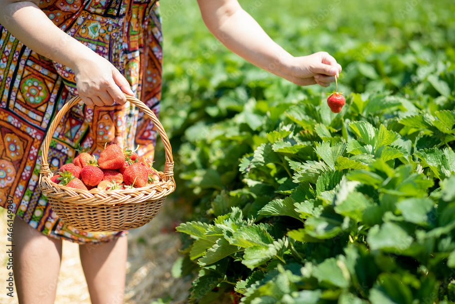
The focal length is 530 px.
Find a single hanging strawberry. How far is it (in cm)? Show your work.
Location: (336, 100)
Edges: (336, 76), (336, 112)
Apparent span = 112 - 76 = 36 px
Physical span ≈ 8.0 cm
Distance from the camera = focal length * physical span / apparent span = 530 * 8.0 / 36 = 117.8 cm
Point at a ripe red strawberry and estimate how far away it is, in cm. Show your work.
Location: (112, 157)
Edges: (98, 165), (123, 151)
Apparent span = sqrt((123 - 98)^2 + (165 - 151)^2) = 29 px
Physical span ≈ 5.6 cm
Distance from the camera = focal length * physical span / apparent span = 530 * 5.6 / 29 = 102.3 cm
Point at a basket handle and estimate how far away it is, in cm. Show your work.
Location: (131, 100)
Edges: (48, 132), (168, 138)
Apparent span = sqrt((168 - 48)^2 + (138 - 132)^2) = 120 px
Physical span ≈ 23.3 cm
Distance from the camera = focal length * physical span / apparent span = 530 * 23.3 / 120 = 102.9 cm
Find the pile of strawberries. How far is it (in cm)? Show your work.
Location: (108, 170)
Edges: (50, 178), (156, 170)
Apparent span = sqrt((156 - 50)^2 + (178 - 170)^2) = 106 px
Physical span ≈ 21.1 cm
Distance from the camera = focal length * physical span / apparent span = 530 * 21.1 / 106 = 105.5 cm
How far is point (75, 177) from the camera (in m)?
1.039
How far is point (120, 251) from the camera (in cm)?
126.2
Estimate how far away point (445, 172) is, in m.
1.037
